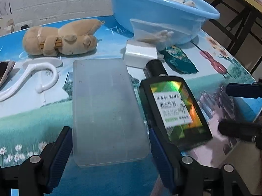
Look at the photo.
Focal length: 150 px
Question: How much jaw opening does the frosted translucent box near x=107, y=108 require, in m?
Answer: 0.058 m.

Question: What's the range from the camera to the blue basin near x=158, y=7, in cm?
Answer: 18.7 cm.

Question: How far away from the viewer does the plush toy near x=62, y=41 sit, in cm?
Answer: 18.9 cm.

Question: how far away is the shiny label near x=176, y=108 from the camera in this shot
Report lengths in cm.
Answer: 14.4 cm.

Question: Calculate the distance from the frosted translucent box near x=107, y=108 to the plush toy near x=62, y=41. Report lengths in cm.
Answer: 11.9 cm.

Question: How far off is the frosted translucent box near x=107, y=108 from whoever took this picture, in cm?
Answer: 12.5 cm.

